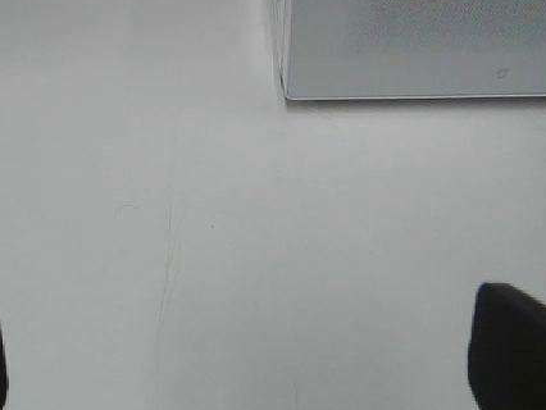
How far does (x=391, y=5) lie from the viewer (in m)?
0.44

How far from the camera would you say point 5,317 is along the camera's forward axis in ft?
1.29

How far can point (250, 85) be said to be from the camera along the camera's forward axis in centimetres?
54.5

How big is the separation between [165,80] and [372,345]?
11.63 inches

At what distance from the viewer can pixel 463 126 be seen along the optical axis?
512 mm

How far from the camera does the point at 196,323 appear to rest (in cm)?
39.4

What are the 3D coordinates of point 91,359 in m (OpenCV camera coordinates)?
(-0.108, 0.092, 0.376)

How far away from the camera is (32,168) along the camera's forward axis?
477 millimetres

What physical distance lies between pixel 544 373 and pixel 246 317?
0.31 metres

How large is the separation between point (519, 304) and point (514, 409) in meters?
0.02

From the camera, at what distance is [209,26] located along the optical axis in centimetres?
60.2

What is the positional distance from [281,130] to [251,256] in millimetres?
128

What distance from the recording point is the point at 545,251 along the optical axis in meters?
0.43

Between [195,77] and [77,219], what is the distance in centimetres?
17.7

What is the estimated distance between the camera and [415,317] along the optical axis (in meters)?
0.40

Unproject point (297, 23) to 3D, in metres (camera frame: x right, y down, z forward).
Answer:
(0.018, -0.131, 0.455)

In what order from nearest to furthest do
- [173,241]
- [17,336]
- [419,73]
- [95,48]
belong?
[17,336] < [173,241] < [419,73] < [95,48]

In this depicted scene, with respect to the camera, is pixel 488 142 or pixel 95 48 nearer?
pixel 488 142

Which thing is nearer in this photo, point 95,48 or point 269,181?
point 269,181

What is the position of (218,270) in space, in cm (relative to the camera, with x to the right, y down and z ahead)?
(-3.6, 4.4, 41.9)

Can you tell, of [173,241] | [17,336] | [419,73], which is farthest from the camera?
[419,73]

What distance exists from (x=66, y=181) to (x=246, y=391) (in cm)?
21.4

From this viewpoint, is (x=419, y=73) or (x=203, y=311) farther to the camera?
(x=419, y=73)
